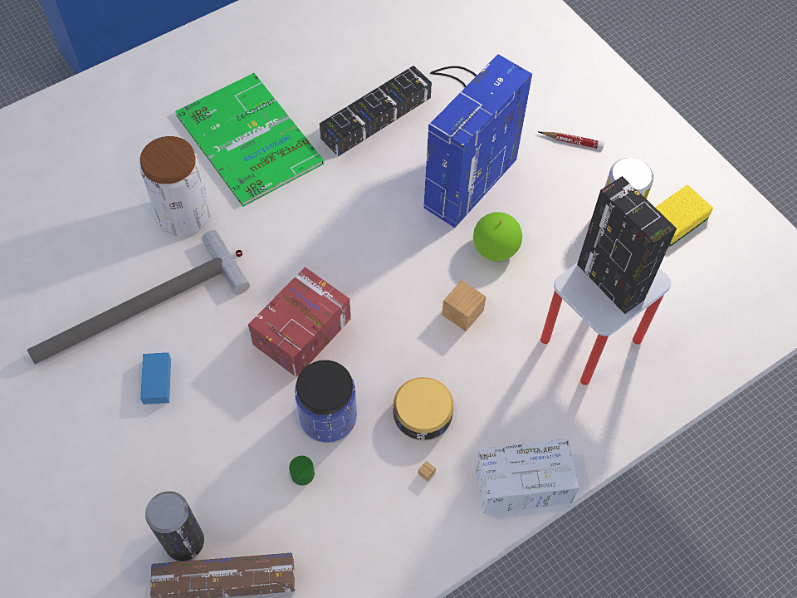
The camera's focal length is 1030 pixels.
the marker at <574, 139> observed depth: 1.70m
the can at <422, 408> depth estimate: 1.43m
the box at <526, 476> range from camera: 1.36m
larger camera distance the point at <510, 468> or the point at <455, 92>: the point at <455, 92>
lens-to-point at <655, 306> distance: 1.43m
the point at <297, 169> depth value: 1.66m
